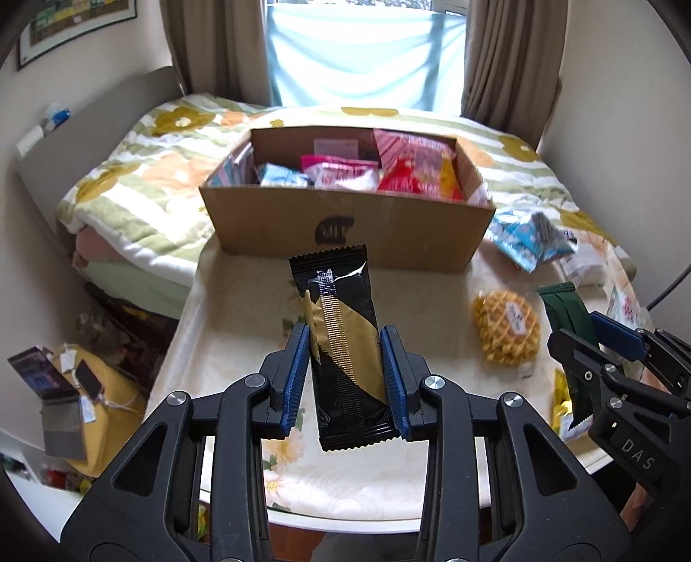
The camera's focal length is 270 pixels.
please estimate depth for the spot at 350,465
In centimetres, please. Round it. Say it as you would aloud. Eighteen centimetres.
please estimate depth for the spot at 480,325
In centimetres, please. Round it. Say it as you would aloud. Twenty-five centimetres.
please estimate depth for the table located at 242,303
In centimetres, please. Round it. Say it as you would aloud. Twenty-eight centimetres.
please estimate depth for the spot at 467,76
In centimetres, please. Round it. Say it as you would aloud. One hundred two centimetres.
